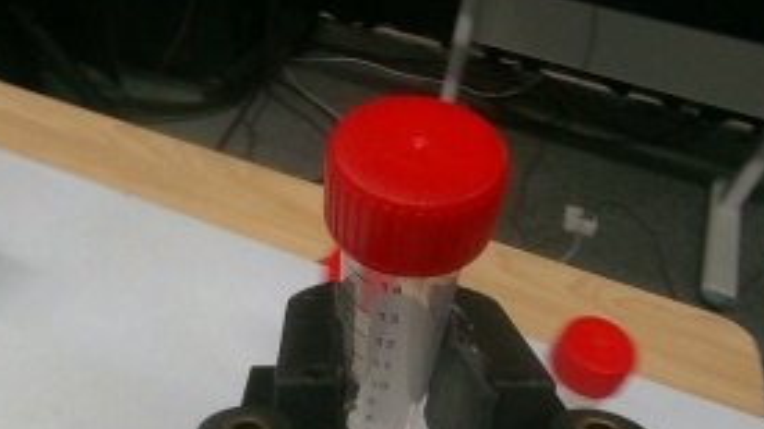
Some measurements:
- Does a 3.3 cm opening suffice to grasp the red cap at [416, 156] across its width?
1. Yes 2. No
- 1
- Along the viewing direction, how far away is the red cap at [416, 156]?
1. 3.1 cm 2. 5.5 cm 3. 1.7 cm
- 2
